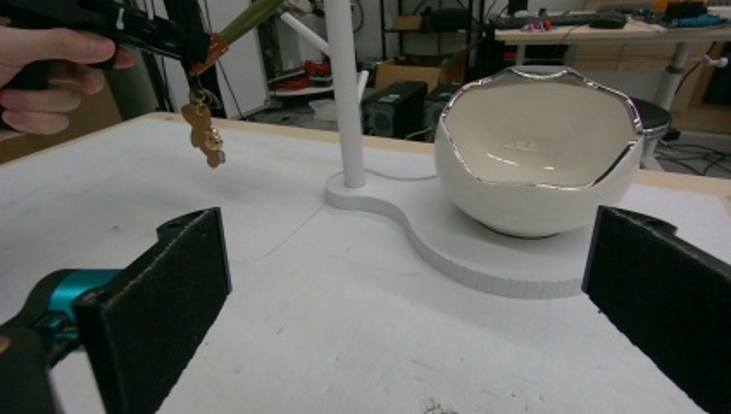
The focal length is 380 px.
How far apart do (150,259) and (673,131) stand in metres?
2.468

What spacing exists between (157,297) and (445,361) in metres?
0.176

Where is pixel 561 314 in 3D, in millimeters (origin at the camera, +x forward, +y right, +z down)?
(227, 120, 66)

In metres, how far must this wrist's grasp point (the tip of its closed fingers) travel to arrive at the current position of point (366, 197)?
0.227

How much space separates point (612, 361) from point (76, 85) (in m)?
0.400

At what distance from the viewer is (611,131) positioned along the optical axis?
0.852ft

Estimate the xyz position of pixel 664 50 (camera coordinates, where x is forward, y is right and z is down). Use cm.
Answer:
(169.4, 136.5, -70.9)

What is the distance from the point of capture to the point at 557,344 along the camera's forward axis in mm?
210

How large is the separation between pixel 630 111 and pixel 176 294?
29.0 centimetres

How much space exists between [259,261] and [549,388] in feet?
0.690

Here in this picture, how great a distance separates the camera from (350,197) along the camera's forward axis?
34.4 centimetres

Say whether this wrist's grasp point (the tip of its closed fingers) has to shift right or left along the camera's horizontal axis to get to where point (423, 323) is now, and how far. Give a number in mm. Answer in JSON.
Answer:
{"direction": "right", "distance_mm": 27}

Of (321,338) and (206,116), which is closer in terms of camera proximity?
(321,338)

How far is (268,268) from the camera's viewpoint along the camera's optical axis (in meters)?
0.284

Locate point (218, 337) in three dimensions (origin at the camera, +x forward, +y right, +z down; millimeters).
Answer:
(231, -91, 81)

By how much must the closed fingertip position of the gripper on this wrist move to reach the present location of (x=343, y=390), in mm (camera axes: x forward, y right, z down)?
(83, -20, 90)

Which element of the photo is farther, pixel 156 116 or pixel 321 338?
pixel 156 116

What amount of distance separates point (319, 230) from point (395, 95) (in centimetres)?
150.0

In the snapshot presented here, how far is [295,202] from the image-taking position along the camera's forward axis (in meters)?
0.366

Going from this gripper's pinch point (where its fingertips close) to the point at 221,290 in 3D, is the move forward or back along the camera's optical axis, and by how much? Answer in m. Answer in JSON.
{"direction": "back", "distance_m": 0.021}

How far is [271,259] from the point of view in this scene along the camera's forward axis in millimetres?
293

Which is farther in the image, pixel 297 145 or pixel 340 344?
pixel 297 145

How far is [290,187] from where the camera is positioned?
0.395m

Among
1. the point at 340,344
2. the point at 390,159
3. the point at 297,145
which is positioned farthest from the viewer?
the point at 297,145

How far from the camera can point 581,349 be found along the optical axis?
206mm

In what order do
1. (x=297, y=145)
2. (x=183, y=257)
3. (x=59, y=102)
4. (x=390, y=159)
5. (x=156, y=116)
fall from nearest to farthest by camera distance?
(x=183, y=257) → (x=59, y=102) → (x=390, y=159) → (x=297, y=145) → (x=156, y=116)

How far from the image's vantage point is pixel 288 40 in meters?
2.901
